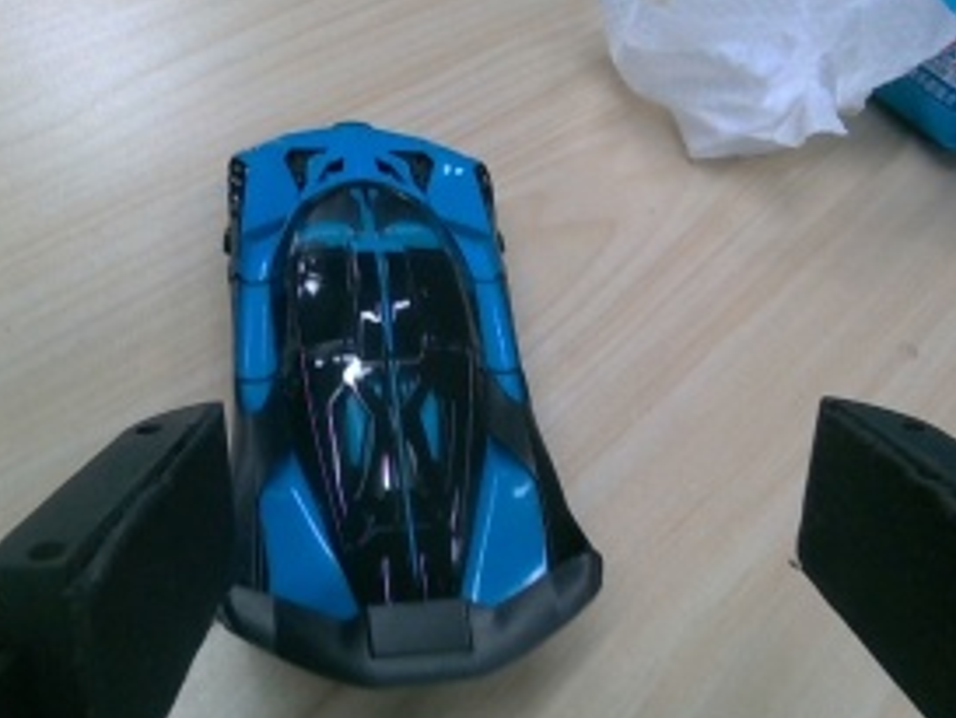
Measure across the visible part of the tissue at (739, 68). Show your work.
Real span ≈ 9.2 cm
Endpoints: (618, 68), (912, 68)
Span in the image = 912 − 618 = 294 px
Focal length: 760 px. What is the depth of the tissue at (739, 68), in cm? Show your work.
Depth = focal length × real span ÷ span in the image = 760 × 9.2 ÷ 294 = 23.8 cm
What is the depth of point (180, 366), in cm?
18.4
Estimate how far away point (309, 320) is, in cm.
16.0
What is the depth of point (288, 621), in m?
0.127
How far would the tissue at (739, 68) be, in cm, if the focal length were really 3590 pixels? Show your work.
Depth = focal length × real span ÷ span in the image = 3590 × 9.2 ÷ 294 = 112.3 cm
